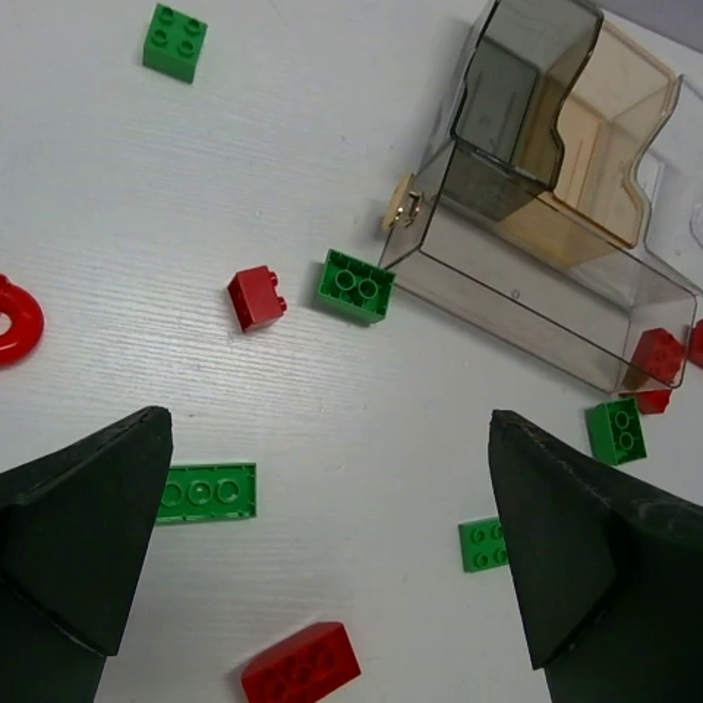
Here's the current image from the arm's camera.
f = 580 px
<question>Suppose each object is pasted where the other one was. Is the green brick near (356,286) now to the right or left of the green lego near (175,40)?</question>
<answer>Left</answer>
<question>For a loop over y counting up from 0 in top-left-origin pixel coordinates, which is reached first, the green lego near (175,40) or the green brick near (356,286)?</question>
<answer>The green lego</answer>
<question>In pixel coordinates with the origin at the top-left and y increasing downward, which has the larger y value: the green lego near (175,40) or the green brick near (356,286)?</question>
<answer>The green brick</answer>
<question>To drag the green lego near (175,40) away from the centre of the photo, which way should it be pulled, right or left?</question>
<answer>Left</answer>
